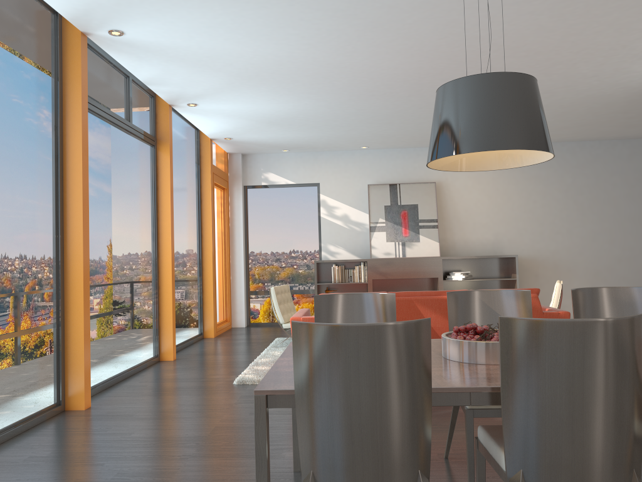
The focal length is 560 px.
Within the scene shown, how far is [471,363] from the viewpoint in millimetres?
2371

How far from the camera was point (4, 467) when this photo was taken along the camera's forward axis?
329 cm

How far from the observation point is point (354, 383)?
178 centimetres

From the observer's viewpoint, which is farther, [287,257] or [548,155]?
[287,257]

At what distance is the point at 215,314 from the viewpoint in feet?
29.0

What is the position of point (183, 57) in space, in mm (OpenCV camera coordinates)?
(-1321, -1714, 5336)

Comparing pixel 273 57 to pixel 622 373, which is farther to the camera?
pixel 273 57

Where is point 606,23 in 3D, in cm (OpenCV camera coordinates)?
(248, -184, 482)

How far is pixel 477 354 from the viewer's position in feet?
7.73

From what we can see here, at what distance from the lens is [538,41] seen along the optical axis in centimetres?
517

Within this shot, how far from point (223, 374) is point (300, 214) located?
480 cm

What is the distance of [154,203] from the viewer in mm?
6785

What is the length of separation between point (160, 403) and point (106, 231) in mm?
1818

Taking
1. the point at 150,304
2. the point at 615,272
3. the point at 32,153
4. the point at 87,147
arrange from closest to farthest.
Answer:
the point at 32,153
the point at 87,147
the point at 150,304
the point at 615,272

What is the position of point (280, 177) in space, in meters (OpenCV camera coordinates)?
(-0.74, -1.07, 10.20)

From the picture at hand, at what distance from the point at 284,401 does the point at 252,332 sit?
730 centimetres

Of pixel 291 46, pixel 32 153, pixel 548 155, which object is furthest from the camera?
pixel 291 46

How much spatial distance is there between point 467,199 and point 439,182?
23.1 inches

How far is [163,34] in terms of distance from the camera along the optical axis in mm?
4783

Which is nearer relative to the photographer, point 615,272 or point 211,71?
point 211,71

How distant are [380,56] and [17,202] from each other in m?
3.49

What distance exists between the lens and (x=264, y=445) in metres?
1.99

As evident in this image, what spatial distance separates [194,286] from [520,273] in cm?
563
